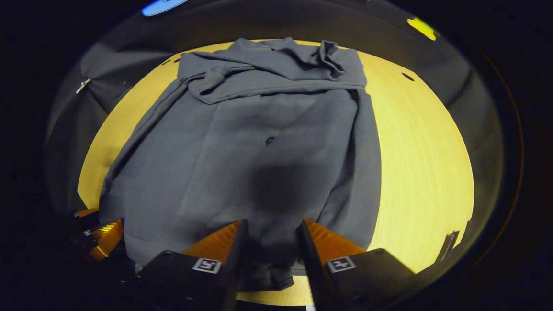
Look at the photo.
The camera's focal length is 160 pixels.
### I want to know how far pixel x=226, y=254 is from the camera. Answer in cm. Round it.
Pixel x=226, y=254 has a depth from the camera of 8 centimetres.

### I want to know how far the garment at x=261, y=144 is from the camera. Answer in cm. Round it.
The garment at x=261, y=144 has a depth from the camera of 18 centimetres.

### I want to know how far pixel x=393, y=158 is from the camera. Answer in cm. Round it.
Pixel x=393, y=158 has a depth from the camera of 17 centimetres.

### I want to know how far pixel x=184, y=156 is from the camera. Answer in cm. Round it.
Pixel x=184, y=156 has a depth from the camera of 17 centimetres.

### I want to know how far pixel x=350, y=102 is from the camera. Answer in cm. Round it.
Pixel x=350, y=102 has a depth from the camera of 20 centimetres.

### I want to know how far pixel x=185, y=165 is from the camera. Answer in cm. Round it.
Pixel x=185, y=165 has a depth from the camera of 17 centimetres.

